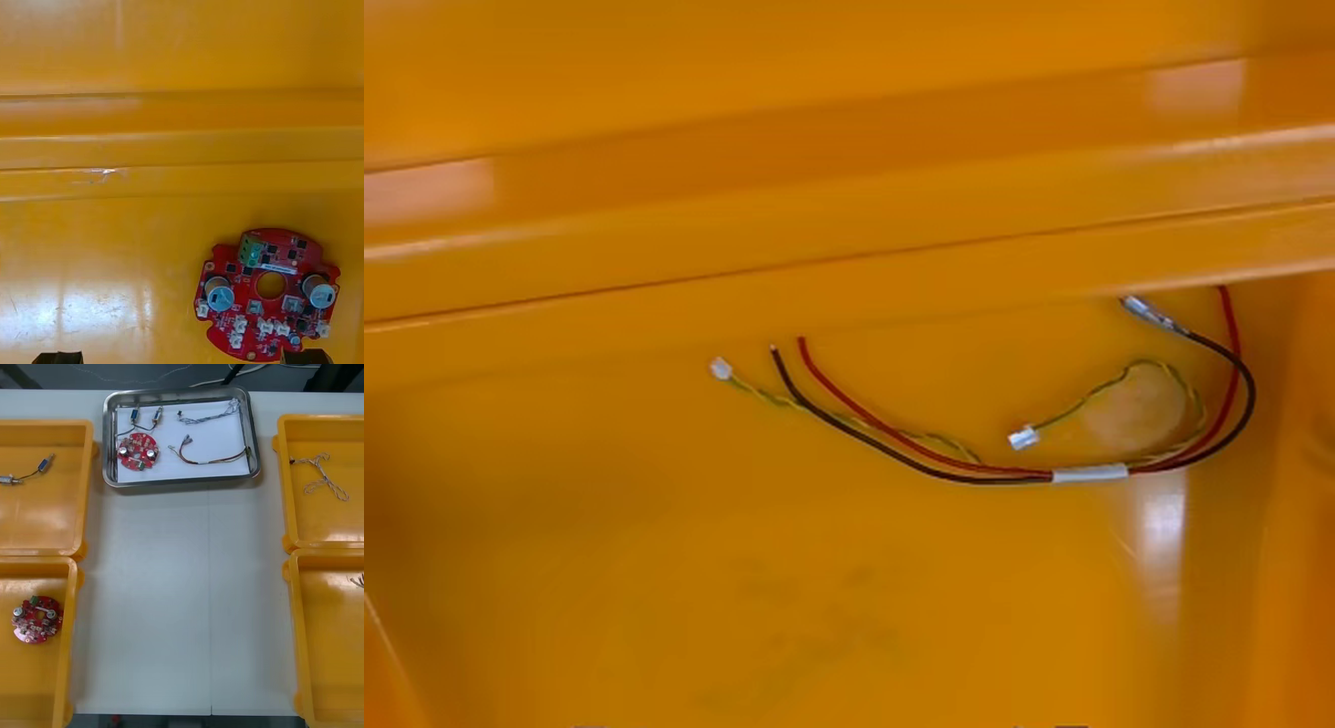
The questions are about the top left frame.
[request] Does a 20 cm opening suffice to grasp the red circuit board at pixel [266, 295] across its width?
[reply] yes
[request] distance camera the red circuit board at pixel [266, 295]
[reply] It's roughly 28.0 cm from the lens.
